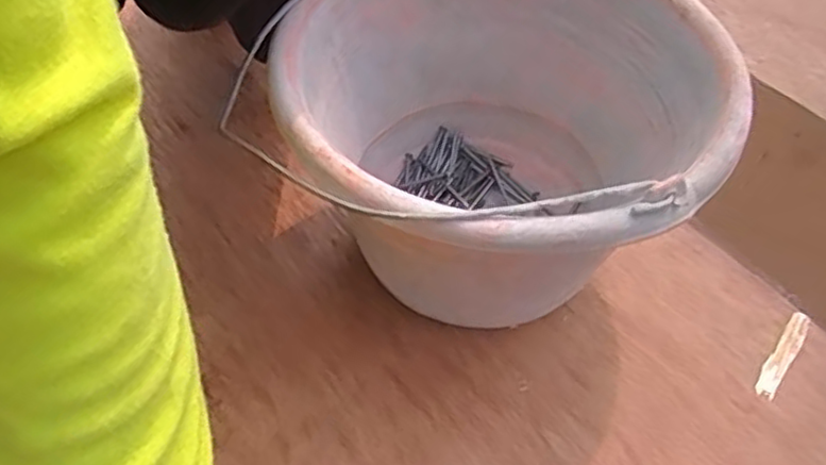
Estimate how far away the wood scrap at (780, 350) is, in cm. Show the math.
Endpoints: (805, 314), (759, 395)
Physical span ≈ 5.8 cm
Apparent span = √((805 - 759)² + (395 - 314)²) = 93 px
Focal length ≈ 720 px
Depth = focal length · physical span / apparent span = 720 · 5.8 / 93 = 44.9 cm
